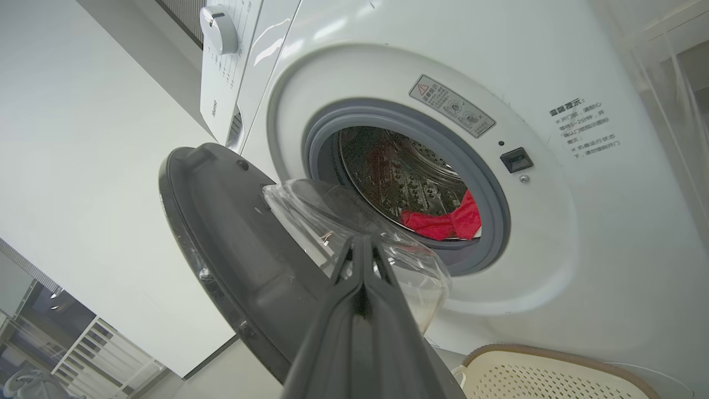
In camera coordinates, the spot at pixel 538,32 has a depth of sixteen centimetres.
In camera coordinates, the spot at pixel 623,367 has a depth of thirty-four centimetres.
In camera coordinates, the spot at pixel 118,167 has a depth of one hundred centimetres.
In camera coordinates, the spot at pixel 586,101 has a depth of seventeen centimetres.
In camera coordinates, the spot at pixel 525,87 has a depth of nineteen centimetres.
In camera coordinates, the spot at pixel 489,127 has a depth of twenty-four centimetres.
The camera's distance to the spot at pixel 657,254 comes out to twenty-one centimetres.
